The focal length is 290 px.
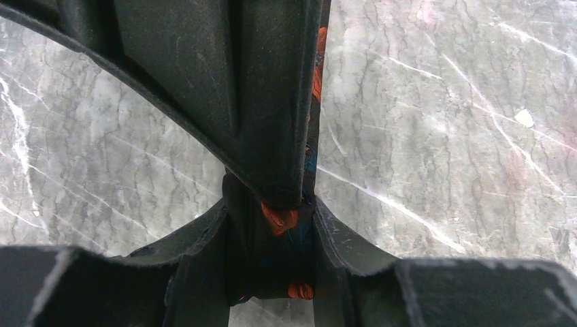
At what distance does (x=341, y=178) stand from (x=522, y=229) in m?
0.096

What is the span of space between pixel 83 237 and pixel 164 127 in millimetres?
72

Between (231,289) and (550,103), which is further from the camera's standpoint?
(550,103)

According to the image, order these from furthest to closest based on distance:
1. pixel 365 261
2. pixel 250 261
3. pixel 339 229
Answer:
pixel 250 261, pixel 339 229, pixel 365 261

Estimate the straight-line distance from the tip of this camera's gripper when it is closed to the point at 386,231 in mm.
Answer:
59

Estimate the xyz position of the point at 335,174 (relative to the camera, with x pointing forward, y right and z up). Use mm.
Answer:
(157, 26, -5)

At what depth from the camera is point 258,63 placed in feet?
0.284

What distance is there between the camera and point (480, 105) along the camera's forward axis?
6.38 inches

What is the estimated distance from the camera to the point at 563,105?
0.161 m

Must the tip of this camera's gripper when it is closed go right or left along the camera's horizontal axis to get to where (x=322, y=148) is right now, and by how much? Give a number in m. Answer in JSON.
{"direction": "right", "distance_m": 0.025}

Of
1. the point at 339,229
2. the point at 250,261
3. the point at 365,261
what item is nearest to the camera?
the point at 365,261

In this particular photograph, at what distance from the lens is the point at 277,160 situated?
0.334ft

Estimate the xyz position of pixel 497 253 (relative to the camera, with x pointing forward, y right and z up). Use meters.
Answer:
(0.148, 0.106, -0.045)

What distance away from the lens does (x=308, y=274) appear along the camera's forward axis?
118 mm

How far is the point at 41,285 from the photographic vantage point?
3.2 cm

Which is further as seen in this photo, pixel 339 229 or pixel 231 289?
pixel 231 289

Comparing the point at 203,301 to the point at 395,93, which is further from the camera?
the point at 395,93

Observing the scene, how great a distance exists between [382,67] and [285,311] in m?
0.141

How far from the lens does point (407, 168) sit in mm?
156

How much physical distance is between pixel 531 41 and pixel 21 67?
0.985ft

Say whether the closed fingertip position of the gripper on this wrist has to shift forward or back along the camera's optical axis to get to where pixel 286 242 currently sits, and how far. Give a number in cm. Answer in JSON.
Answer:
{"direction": "back", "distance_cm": 3.4}

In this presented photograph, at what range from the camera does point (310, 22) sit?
0.248ft

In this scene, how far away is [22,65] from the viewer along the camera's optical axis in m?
0.173

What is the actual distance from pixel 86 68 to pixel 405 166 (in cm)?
19.2

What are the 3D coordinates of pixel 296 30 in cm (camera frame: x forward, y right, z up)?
(7.8, 0.2, 3.6)

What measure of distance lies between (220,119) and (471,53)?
0.155m

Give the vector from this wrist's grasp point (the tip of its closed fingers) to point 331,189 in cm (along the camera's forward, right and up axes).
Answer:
(0.6, 2.9, 0.5)
